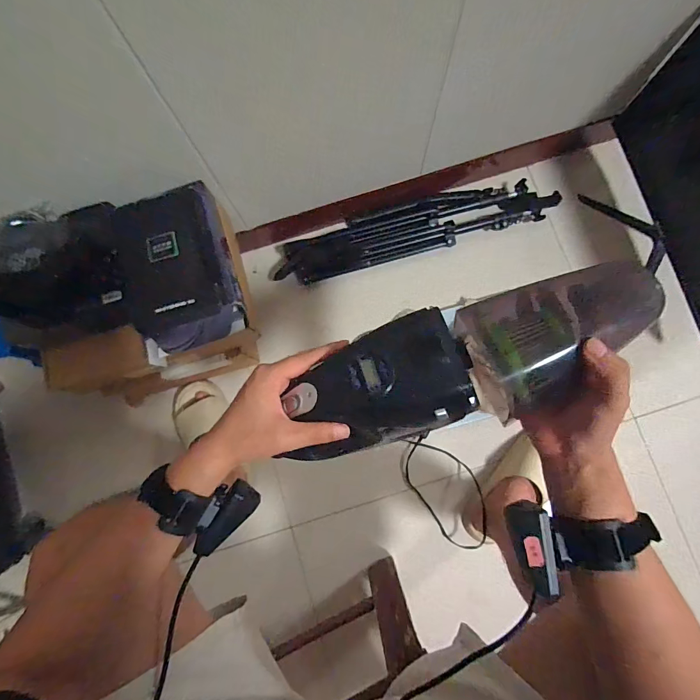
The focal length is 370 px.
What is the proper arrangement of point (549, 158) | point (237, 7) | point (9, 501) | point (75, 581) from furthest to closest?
point (549, 158) > point (9, 501) > point (237, 7) > point (75, 581)

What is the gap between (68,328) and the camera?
0.59 metres

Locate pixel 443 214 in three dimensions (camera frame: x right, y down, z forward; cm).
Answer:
(21.3, -31.2, 83.9)

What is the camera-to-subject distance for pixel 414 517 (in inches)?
31.55

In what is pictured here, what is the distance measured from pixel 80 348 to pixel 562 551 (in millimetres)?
708

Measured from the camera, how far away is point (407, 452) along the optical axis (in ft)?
2.67

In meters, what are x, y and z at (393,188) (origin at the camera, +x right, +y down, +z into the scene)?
(0.103, -0.381, 0.863)

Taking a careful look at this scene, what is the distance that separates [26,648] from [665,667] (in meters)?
0.48

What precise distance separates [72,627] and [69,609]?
1.5 cm

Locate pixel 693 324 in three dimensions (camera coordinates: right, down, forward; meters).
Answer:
(0.722, -0.054, 0.769)

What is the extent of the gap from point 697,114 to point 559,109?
0.26 meters

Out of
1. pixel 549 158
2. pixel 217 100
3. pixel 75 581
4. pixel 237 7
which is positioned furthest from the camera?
pixel 549 158

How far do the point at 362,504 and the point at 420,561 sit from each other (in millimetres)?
166

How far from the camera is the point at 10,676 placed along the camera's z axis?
0.893 feet

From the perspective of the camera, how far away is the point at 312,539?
2.670 feet

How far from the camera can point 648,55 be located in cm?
66.4

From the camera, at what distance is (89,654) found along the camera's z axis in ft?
1.04

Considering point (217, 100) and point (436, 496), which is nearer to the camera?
point (217, 100)

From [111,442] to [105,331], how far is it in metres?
0.74

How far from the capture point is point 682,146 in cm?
75.7

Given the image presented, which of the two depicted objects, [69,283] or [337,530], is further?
[337,530]

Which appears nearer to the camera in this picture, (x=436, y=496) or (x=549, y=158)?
(x=436, y=496)

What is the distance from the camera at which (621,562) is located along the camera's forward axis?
0.927 ft
